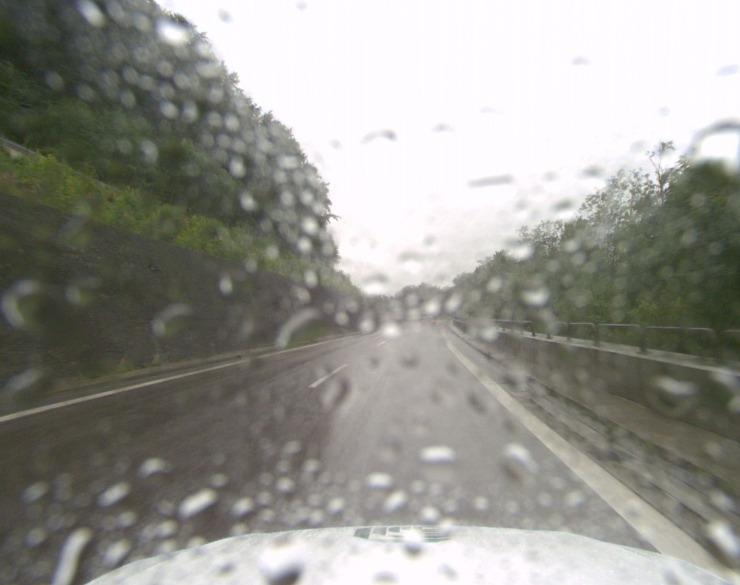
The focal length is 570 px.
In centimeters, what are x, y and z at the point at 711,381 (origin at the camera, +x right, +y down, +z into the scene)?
(371, 96, 597)

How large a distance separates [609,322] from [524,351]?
10.6 metres

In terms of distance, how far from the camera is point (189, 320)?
21161 mm

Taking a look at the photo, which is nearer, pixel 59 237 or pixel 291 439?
pixel 291 439

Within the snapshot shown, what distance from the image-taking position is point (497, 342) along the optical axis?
23.1 metres

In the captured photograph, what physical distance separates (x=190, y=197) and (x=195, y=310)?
5617cm

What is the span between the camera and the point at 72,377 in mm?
13163

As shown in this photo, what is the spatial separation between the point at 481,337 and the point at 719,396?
23.7 meters

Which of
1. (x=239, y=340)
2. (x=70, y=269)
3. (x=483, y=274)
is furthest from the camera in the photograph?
(x=483, y=274)

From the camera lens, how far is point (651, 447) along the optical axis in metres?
5.78

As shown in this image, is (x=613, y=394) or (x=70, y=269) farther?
(x=70, y=269)

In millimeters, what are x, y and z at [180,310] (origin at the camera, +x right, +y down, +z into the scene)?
(-6786, 676, 20818)

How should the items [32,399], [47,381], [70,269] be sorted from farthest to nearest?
[70,269] > [47,381] > [32,399]

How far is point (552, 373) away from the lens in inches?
498

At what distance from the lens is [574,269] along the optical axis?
47743mm

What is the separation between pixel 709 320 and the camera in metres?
14.6

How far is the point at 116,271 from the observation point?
17439 millimetres

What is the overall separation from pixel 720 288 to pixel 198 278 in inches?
748

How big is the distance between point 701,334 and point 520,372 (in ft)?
25.7

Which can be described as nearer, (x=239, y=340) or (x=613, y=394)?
(x=613, y=394)

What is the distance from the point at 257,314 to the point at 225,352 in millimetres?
6570

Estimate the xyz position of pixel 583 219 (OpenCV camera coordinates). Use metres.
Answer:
(24.56, -8.11, 64.30)

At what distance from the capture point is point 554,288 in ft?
162
